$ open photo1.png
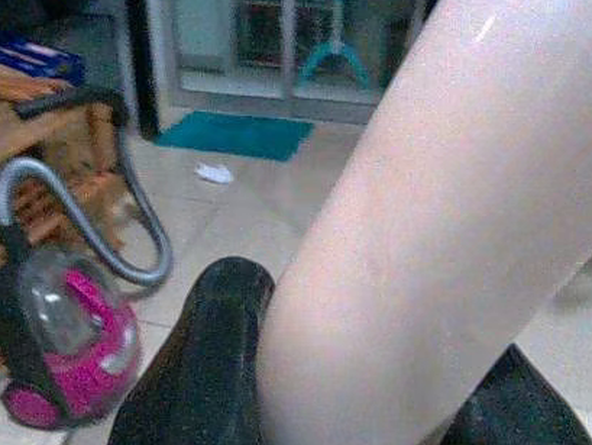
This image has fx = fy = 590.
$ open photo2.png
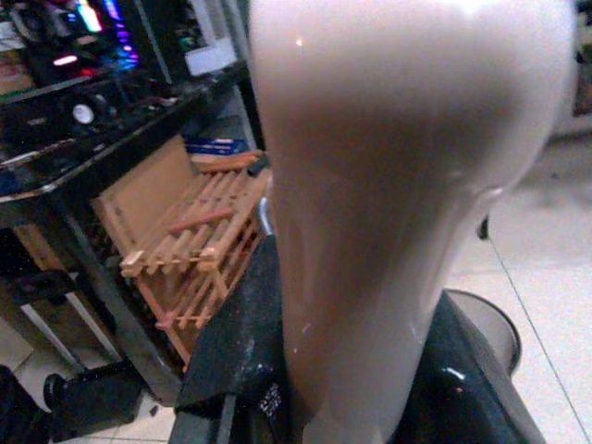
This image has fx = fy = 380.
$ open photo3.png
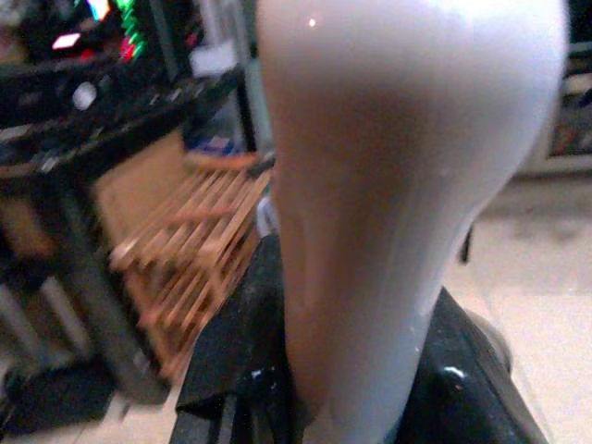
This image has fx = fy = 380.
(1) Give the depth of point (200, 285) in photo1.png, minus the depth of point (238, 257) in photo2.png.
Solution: -39.1 inches
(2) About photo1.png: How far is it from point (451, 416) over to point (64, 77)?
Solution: 54.9 inches
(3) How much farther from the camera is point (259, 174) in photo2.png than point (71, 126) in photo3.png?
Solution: 6.9 inches
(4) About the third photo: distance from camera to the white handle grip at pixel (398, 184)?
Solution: 2.2 inches
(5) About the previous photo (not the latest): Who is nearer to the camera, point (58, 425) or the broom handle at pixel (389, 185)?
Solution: The broom handle at pixel (389, 185)
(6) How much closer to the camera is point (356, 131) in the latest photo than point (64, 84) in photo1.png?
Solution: 41.3 inches
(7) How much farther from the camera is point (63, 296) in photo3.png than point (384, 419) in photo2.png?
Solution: 32.7 inches
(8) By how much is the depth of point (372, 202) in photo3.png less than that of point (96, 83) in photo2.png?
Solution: 38.1 inches
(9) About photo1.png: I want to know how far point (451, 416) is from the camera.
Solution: 2.5 inches
